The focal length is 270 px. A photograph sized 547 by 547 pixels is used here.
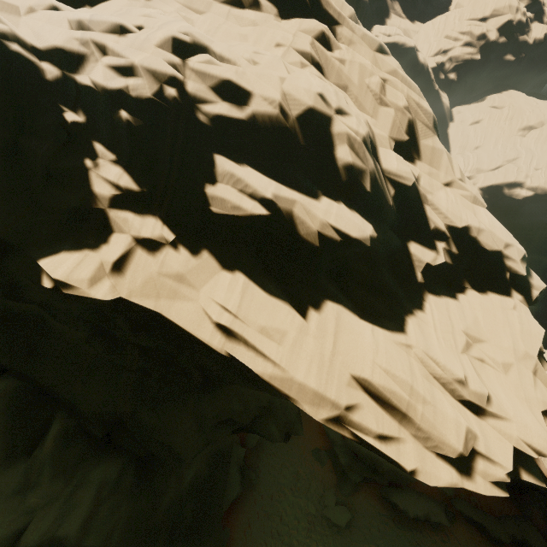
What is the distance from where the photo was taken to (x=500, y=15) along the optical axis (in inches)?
1980

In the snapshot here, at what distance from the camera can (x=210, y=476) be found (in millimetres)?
13250

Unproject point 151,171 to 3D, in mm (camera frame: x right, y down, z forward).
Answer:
(-4067, -3411, 9133)

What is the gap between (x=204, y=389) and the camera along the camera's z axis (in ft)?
35.7

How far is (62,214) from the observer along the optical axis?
8164 millimetres

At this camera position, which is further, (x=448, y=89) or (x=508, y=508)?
(x=448, y=89)

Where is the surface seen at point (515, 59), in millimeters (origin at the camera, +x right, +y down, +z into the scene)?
(45294, -40021, 51125)

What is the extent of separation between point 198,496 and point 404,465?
31.6ft

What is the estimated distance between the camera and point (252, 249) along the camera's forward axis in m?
9.48

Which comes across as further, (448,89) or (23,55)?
(448,89)

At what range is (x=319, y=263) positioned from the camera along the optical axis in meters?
9.20

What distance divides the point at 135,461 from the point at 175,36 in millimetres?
15146

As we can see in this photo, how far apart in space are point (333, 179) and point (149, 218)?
6.16 metres

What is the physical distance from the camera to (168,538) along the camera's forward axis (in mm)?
10570

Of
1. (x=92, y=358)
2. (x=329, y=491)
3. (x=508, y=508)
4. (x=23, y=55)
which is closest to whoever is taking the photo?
(x=23, y=55)

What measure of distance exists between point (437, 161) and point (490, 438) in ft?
37.6

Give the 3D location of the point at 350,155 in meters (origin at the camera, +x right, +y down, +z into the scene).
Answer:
(2.54, -3.86, 8.99)

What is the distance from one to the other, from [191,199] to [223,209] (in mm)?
1305

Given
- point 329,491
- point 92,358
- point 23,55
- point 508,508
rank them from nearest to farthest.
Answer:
point 23,55 < point 92,358 < point 329,491 < point 508,508

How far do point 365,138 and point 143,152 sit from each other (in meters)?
7.49

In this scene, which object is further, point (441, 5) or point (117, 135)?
point (441, 5)

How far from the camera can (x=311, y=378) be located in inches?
306

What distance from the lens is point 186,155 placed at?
8805 millimetres
